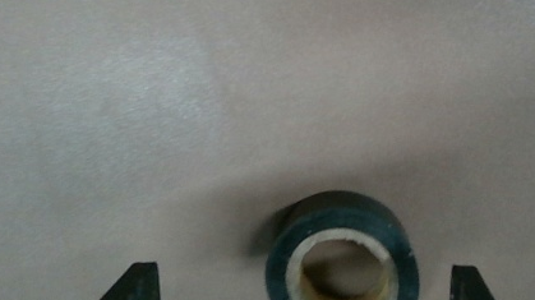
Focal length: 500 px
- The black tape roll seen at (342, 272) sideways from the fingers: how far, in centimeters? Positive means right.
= 1.3
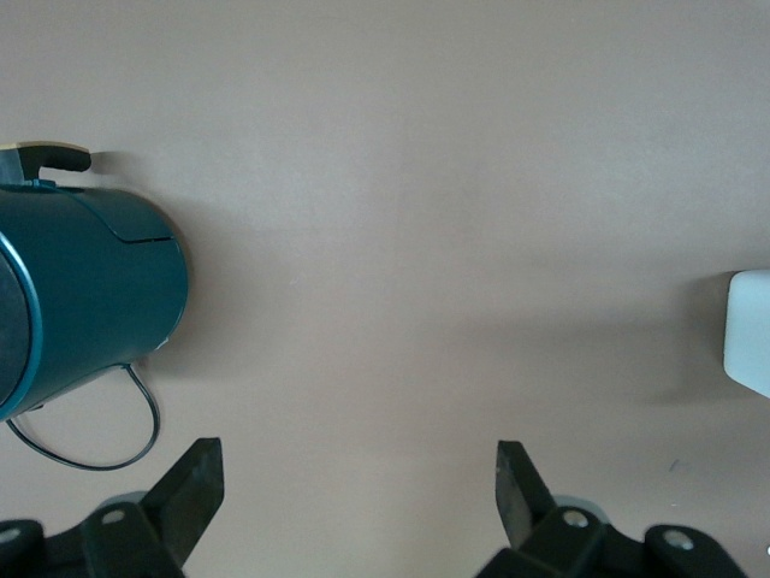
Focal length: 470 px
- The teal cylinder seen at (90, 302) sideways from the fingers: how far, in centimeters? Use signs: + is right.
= -25.7
